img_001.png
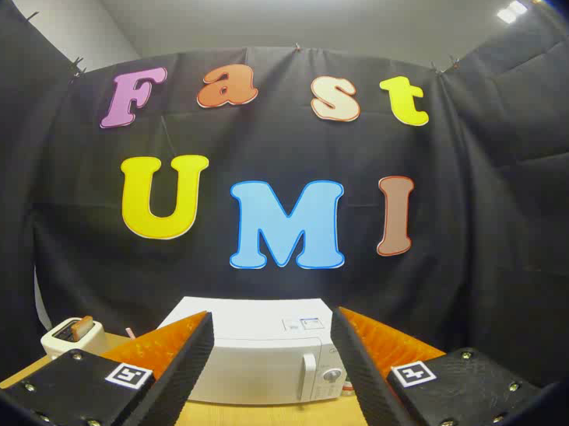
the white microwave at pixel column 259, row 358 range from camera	40.8 centimetres
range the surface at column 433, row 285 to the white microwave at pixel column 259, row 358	69.8 centimetres
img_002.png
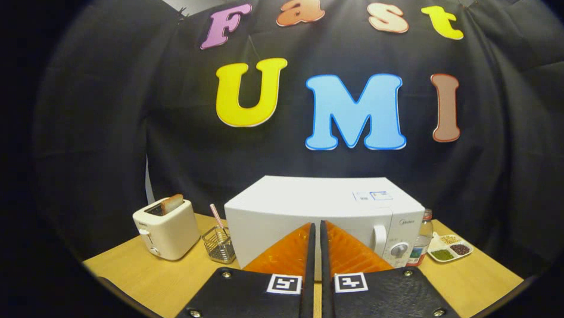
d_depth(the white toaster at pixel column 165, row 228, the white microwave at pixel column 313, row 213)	8.4 centimetres
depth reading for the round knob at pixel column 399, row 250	30.3 centimetres
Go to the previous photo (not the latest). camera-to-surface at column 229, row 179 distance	76.0 centimetres
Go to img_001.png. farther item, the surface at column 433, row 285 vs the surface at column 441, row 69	The surface at column 441, row 69
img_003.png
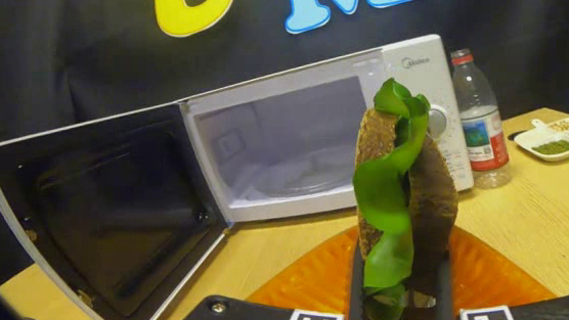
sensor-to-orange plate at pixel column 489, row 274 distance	8.9 centimetres
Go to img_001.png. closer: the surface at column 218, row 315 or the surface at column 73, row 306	The surface at column 218, row 315
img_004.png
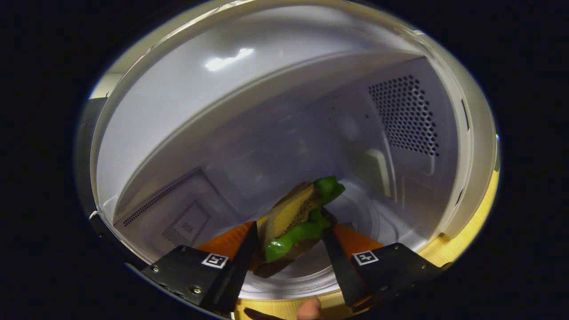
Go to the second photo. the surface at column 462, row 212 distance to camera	51.3 centimetres
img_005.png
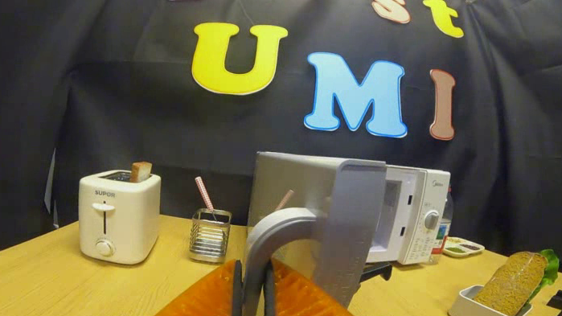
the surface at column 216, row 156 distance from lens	76.8 centimetres
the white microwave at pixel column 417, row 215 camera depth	46.8 centimetres
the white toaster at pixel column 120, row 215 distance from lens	36.0 centimetres
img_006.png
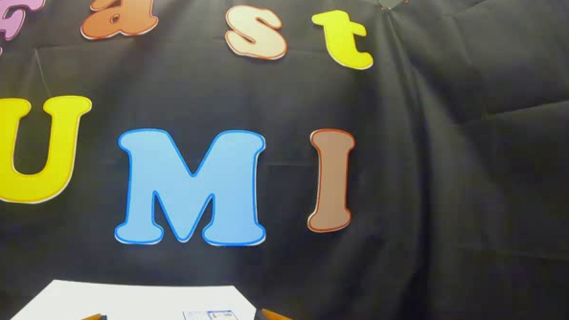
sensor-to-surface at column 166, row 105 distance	70.1 centimetres
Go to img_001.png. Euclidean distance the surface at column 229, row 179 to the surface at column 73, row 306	83.7 centimetres
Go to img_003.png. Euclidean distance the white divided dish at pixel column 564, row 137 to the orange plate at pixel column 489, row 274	48.0 centimetres
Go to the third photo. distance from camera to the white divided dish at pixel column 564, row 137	39.1 centimetres
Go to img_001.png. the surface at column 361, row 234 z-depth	76.5 centimetres
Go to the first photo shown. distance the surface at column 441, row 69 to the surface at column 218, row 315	155.0 centimetres
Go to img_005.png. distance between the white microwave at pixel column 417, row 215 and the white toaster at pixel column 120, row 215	54.5 centimetres
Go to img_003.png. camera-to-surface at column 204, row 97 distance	46.9 centimetres
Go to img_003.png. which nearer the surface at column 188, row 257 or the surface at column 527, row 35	The surface at column 188, row 257
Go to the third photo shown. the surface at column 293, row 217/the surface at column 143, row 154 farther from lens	The surface at column 293, row 217
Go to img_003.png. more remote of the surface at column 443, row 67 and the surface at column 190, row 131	The surface at column 190, row 131
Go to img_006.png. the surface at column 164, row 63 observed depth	73.5 centimetres
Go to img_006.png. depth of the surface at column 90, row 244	56.3 centimetres
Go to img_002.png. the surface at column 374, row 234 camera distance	30.9 centimetres
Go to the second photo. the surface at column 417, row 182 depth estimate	56.8 centimetres
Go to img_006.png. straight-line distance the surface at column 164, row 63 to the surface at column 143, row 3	28.7 centimetres
